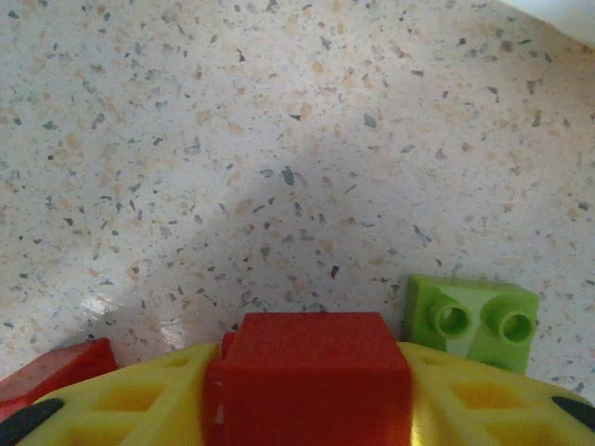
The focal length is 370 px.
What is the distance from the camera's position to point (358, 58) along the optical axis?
96 mm

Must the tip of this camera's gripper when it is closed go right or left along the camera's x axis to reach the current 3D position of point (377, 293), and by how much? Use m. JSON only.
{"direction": "right", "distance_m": 0.021}

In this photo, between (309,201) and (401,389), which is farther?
(309,201)

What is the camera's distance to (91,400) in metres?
0.06

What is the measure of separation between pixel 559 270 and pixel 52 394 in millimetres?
125

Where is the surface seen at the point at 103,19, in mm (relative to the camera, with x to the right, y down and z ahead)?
(-52, -55, 96)

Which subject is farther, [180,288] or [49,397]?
[180,288]

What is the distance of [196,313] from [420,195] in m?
0.07

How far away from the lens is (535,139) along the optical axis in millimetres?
98

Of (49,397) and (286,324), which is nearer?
(49,397)

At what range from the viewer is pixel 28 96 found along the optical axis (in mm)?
99

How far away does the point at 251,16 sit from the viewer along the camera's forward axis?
9.6 cm

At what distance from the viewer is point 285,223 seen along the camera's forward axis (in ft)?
0.33

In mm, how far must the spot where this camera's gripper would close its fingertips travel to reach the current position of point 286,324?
10

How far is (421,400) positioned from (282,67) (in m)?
0.09

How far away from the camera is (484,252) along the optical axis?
10.2cm

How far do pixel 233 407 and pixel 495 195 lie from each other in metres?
0.09

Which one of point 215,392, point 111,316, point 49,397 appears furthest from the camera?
point 111,316

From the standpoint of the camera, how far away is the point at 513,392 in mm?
65

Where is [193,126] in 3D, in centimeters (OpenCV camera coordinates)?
(-2.9, -2.7, 9.9)

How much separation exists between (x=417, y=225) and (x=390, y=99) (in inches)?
1.37

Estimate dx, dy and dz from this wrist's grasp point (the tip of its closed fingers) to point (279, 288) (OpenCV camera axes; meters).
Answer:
(-0.007, -0.017, 0.011)

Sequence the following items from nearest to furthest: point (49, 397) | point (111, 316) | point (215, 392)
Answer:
point (49, 397), point (215, 392), point (111, 316)

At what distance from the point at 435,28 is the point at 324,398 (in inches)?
3.73

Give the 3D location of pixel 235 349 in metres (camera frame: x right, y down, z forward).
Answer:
(-0.014, 0.027, 0.080)

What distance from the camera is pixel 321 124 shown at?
9.8 cm
